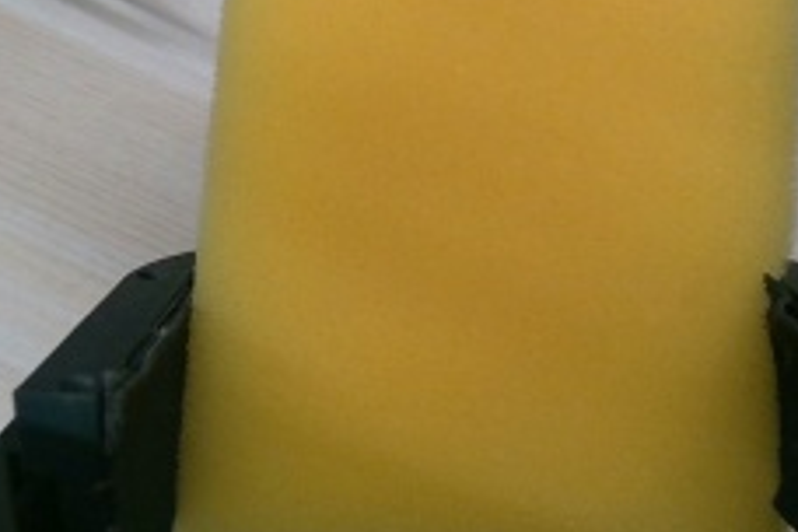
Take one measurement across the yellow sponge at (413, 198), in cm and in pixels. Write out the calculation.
Actual size: about 6.7 cm
Edges: (207, 191), (788, 211)
Size in pixels = sqrt((788 - 207)^2 + (211 - 191)^2) = 581 px
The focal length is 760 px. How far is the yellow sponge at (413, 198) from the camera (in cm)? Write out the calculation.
Distance = focal length * actual size / size in pixels = 760 * 6.7 / 581 = 8.8 cm
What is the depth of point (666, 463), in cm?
8.5
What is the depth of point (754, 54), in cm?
8.8
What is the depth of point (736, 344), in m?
0.09
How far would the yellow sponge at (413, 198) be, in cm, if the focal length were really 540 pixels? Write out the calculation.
Distance = focal length * actual size / size in pixels = 540 * 6.7 / 581 = 6.2 cm
